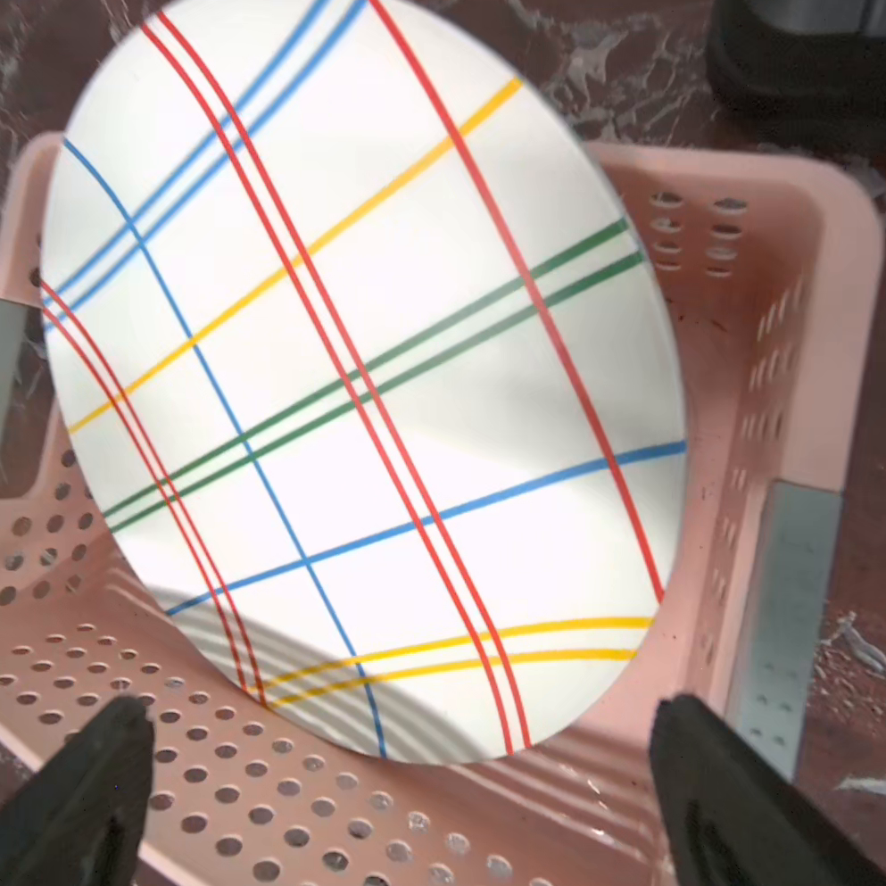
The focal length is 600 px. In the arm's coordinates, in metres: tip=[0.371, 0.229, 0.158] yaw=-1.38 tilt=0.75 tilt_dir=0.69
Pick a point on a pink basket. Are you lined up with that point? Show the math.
Pink basket: pixel (298, 832)
Going straight down, the gripper lands at: (532, 619)
Error right in the picture ≈ -0.092 m
Error up in the picture ≈ -0.079 m
Picture right, in the arm's axes = (cos(yaw), sin(yaw)) = (cos(-1.38), sin(-1.38)) = (0.190, -0.982)
Picture up, in the arm's axes = (-sin(yaw), cos(yaw)) = (0.982, 0.190)
Move = error right × picture right + error up × picture up = -0.092 × (0.190, -0.982) + (-0.079) × (0.982, 0.190) = (-0.095, 0.075) m
Target = tip + move = (0.371, 0.229) + (-0.095, 0.075) = (0.276, 0.304) m
Length of the move = √((-0.095)² + 0.075²) = 0.121 m
Lined up (within 0.02 m)? 0.121 ≥ 0.02, so no
